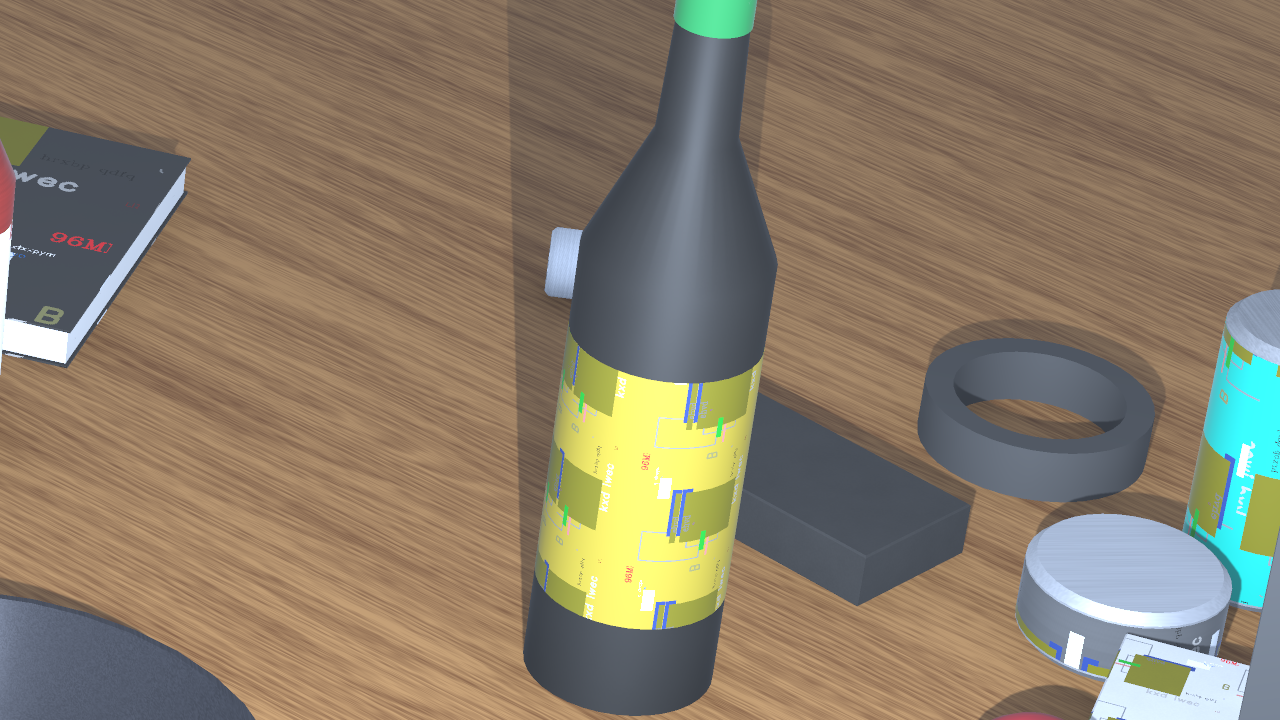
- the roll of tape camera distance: 2.30 m.
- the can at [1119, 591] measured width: 0.08 m.
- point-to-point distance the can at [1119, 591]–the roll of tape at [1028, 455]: 0.13 m.
